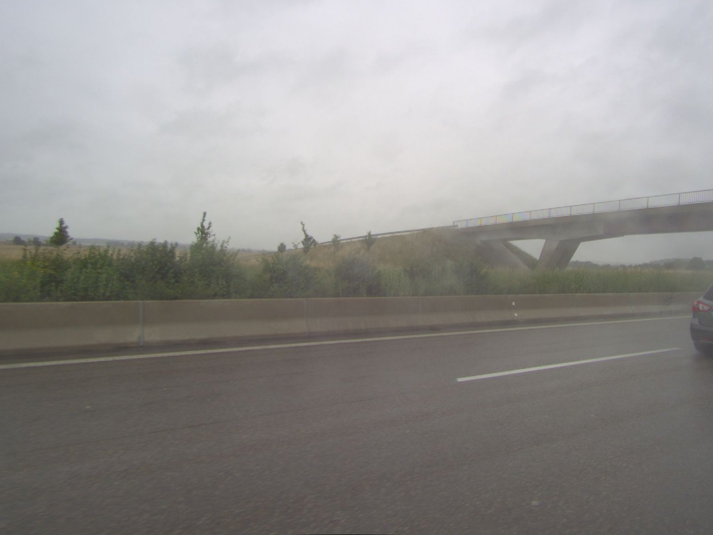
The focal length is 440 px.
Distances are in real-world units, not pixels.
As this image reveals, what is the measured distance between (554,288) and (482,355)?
972cm

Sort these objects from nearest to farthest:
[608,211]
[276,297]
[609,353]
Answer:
[609,353] → [276,297] → [608,211]

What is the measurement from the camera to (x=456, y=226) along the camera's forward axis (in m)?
60.5

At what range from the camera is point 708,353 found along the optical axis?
22.2 ft

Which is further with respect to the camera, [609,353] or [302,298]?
[302,298]

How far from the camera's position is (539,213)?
49.7 m

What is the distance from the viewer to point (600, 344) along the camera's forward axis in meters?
7.65

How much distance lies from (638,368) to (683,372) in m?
0.62

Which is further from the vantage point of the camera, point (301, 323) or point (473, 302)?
point (473, 302)

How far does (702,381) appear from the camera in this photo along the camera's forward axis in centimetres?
677

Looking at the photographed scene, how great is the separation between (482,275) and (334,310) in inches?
232

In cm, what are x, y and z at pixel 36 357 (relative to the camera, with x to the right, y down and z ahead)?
(-556, 150, 753)

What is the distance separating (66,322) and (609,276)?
18.5 m

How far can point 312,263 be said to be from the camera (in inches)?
430

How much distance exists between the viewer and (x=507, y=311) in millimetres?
13899

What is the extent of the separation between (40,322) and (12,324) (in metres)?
0.40

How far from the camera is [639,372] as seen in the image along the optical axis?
727 centimetres

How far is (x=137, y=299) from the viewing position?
8566 millimetres

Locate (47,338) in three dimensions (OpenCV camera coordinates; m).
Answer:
(-5.51, 1.21, 7.73)

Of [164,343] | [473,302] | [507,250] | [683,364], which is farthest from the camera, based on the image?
[507,250]

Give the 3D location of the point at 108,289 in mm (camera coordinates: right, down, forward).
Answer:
(-4915, 418, 8606)

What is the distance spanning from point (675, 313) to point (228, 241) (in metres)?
8.78

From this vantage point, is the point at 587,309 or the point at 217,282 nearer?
the point at 217,282
